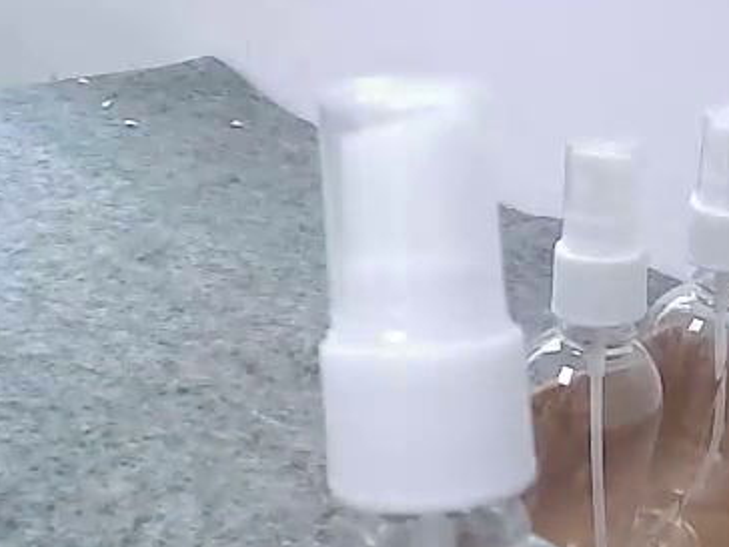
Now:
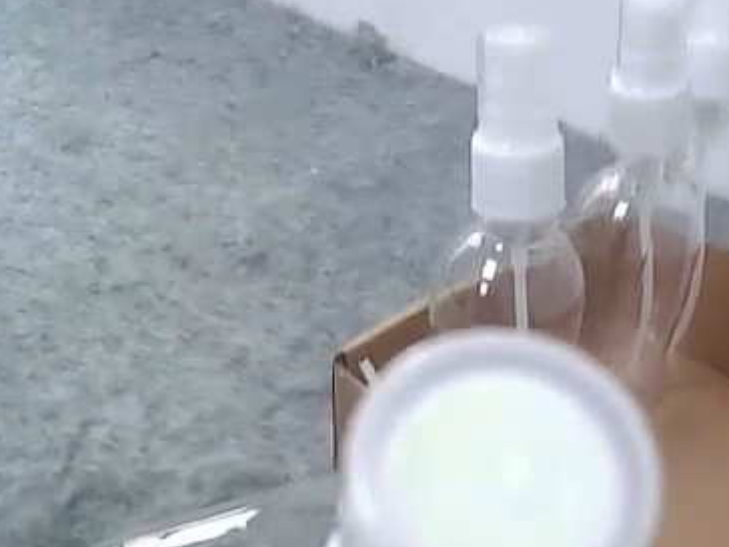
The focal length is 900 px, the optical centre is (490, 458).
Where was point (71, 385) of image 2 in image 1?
[129, 481]
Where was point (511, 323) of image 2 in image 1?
[585, 432]
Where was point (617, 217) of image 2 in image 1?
[692, 332]
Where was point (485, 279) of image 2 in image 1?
[561, 384]
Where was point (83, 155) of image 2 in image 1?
[158, 266]
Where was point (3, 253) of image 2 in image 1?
[74, 353]
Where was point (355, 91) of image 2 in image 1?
hidden
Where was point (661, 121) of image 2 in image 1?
out of view
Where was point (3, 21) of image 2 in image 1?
[93, 145]
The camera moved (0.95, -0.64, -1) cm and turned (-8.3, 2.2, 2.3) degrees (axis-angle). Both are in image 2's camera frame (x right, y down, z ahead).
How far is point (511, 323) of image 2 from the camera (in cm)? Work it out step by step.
In image 1: (585, 432)
Lens distortion: small
Without the rotation = (585, 432) rotated by (8.3, -2.2, -2.3) degrees = (548, 297)
Shift in x = 548 - 511 = 37 px
Pixels from centre = 548 - 490 = 58 px
Depth = (focal length * move right - pixels from centre * move ahead) / shift = (900 * 0.95 - 58 * (-1)) / 37 = (855 - (-58)) / 37 = 913 / 37 = 24.7 cm
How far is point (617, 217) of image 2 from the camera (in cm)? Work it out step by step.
In image 1: (692, 332)
Lens distortion: small
Without the rotation = (692, 332) rotated by (8.3, -2.2, -2.3) degrees = (654, 189)
Shift in x = 654 - 617 = 37 px
Pixels from centre = 654 - 490 = 164 px
Depth = (focal length * move right - pixels from centre * move ahead) / shift = (900 * 0.95 - 164 * (-1)) / 37 = (855 - (-164)) / 37 = 1019 / 37 = 27.5 cm
